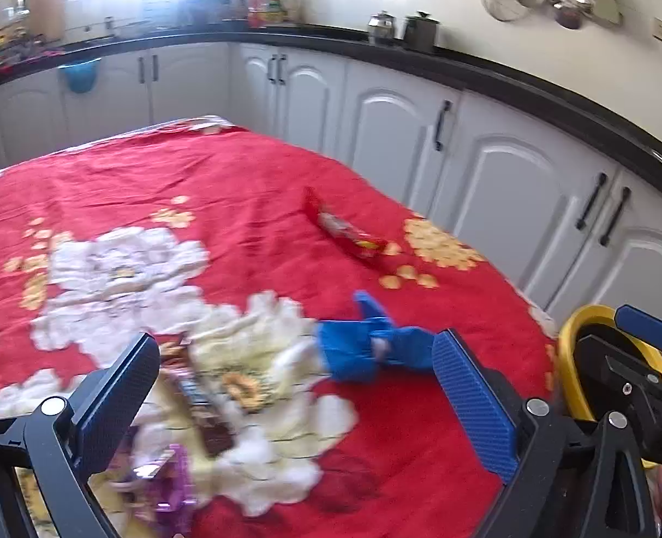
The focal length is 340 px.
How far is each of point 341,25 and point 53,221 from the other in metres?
1.725

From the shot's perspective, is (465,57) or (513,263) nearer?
(513,263)

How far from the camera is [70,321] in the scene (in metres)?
0.196

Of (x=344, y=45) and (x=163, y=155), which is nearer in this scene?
(x=163, y=155)

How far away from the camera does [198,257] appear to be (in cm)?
28.3

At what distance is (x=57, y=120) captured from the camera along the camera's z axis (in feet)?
3.184

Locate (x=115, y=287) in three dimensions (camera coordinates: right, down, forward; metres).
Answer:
(-0.176, 0.018, 0.236)

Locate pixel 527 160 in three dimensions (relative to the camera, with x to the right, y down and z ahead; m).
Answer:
(0.423, -0.218, 0.598)

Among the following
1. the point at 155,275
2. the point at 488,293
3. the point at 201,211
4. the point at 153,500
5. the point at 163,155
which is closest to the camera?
the point at 153,500

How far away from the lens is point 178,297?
0.245 metres

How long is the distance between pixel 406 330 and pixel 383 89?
80.2cm

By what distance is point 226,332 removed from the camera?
0.758 feet

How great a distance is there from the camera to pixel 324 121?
1.054 meters

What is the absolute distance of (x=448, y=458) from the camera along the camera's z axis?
182mm

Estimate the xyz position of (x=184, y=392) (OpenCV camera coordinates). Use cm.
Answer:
(-8.5, 7.5, 17.8)

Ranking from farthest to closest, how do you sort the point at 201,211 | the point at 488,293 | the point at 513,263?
the point at 513,263 > the point at 201,211 > the point at 488,293

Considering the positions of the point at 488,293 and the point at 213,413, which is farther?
the point at 488,293

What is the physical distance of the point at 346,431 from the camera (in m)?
0.191

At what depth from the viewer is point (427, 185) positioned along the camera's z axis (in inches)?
32.96

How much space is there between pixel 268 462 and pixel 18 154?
5.322 feet

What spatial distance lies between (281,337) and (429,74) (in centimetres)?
73.3

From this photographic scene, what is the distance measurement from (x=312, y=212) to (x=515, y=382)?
253mm

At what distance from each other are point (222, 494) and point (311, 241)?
240 millimetres
